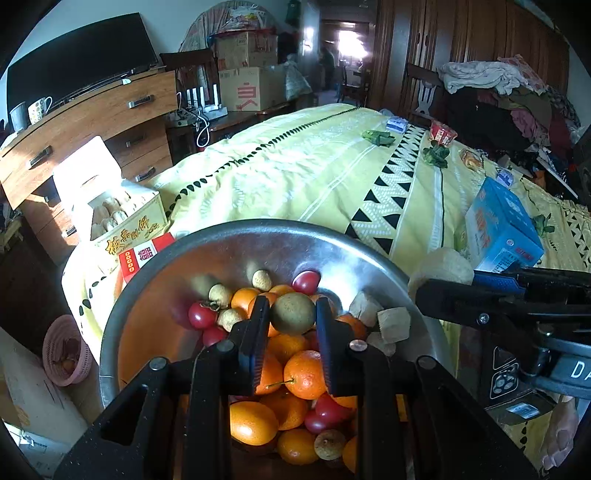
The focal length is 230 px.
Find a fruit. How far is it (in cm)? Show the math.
Pixel: (292, 312)
Edges: (292, 292), (292, 334)
Size in pixels = 334 − 292 = 42 px
True size ≈ 2.2 cm
Distance = focal length × true size / size in pixels = 230 × 2.2 / 42 = 12.0 cm
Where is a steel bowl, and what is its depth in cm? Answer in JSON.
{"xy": [148, 325], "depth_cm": 15.7}
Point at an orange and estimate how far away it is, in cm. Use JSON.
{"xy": [302, 374], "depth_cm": 14.9}
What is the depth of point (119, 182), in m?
0.32
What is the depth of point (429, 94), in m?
1.31
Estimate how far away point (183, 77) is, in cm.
104.3
